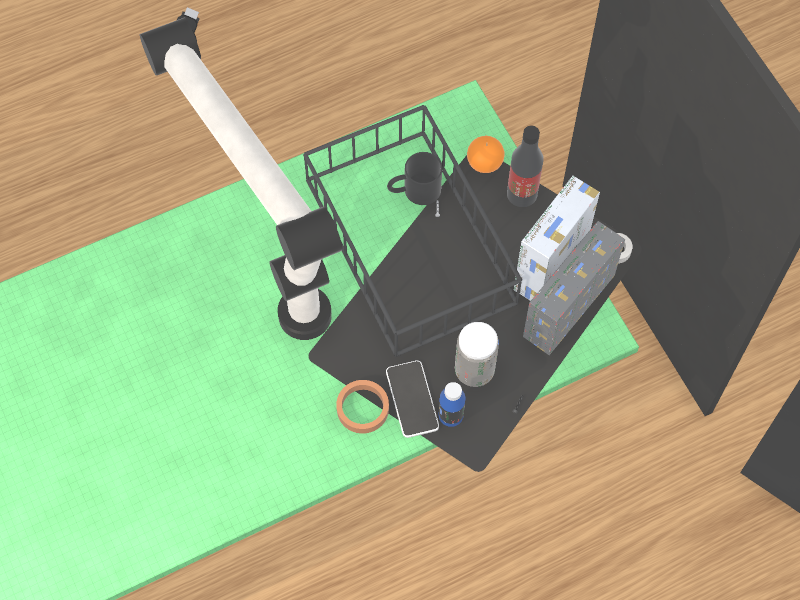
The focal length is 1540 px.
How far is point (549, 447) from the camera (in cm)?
351.7
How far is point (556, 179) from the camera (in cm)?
381.1
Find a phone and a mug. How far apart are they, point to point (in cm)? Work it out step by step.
Phone: at (412, 399), depth ≈ 281.8 cm
Mug: at (420, 179), depth ≈ 301.7 cm
Difference across the image ≈ 42.0 cm
Depth difference = 301.7 - 281.8 = 19.9 cm
Total distance = √(difference across the image² + depth difference²) = √(42.0² + 19.9²) = 46.5 cm
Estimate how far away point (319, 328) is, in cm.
285.1
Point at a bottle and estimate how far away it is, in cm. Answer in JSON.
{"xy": [525, 169], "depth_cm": 286.6}
